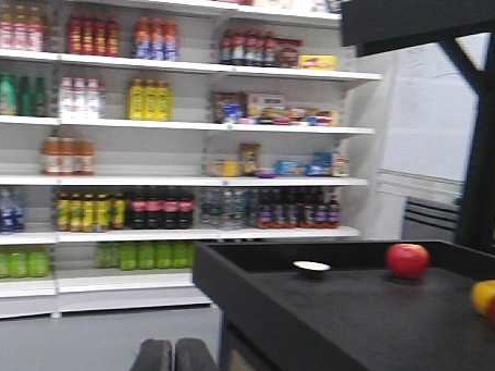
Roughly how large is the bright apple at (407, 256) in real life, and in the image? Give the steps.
Physical span ~ 8.1 cm
Edges: (407, 244), (407, 277)
Span in the image = 277 - 244 = 33 px
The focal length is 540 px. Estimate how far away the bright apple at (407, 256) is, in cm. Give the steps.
Depth = focal length * physical span / span in the image = 540 * 8.1 / 33 = 132.5 cm
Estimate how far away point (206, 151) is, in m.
3.138
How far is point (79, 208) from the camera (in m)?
2.790
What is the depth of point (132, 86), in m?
2.732
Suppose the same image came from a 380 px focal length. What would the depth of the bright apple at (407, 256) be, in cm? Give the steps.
Depth = focal length * physical span / span in the image = 380 * 8.1 / 33 = 93.3 cm
